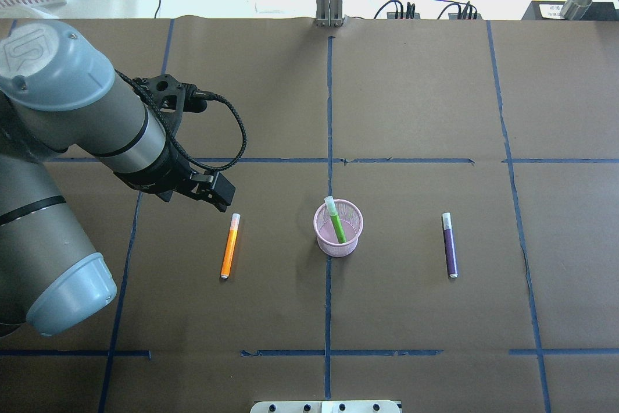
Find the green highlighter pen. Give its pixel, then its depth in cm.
(329, 202), 75.4 cm
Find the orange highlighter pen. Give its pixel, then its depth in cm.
(235, 221), 84.1 cm
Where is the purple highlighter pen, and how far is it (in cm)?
(450, 249), 81.6 cm
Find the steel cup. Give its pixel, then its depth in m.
(572, 10), 1.067 m
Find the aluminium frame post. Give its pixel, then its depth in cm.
(329, 13), 99.2 cm
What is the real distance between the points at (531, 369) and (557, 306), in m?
0.13
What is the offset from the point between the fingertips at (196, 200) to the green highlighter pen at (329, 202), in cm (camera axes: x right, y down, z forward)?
20.1, 0.1, 13.5
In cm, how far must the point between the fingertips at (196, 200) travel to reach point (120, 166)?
19.4
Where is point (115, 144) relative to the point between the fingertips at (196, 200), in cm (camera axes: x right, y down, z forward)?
0.0, -5.0, -22.4
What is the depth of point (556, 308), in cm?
79.0
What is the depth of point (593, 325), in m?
0.78
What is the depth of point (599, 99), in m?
0.96
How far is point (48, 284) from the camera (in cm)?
34.7
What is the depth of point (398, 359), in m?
0.76
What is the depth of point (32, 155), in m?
0.36
